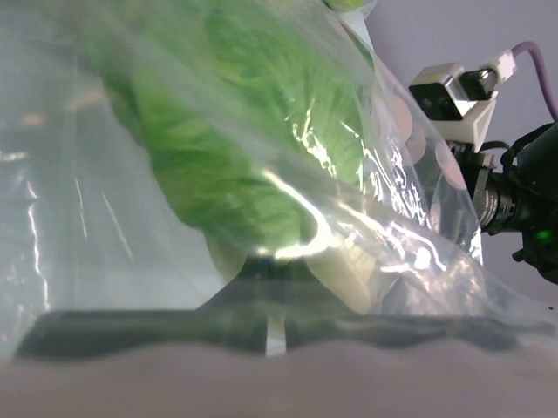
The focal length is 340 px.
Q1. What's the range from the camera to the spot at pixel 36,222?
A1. The spot at pixel 36,222 sits about 158 mm away.

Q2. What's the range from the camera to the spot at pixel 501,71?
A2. The spot at pixel 501,71 sits about 250 mm away.

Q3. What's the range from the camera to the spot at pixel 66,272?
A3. The spot at pixel 66,272 sits about 162 mm away.

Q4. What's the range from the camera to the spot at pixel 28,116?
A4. The spot at pixel 28,116 sits about 163 mm away.

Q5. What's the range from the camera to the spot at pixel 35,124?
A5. The spot at pixel 35,124 sits about 164 mm away.

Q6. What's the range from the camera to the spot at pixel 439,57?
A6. The spot at pixel 439,57 sits about 684 mm away.

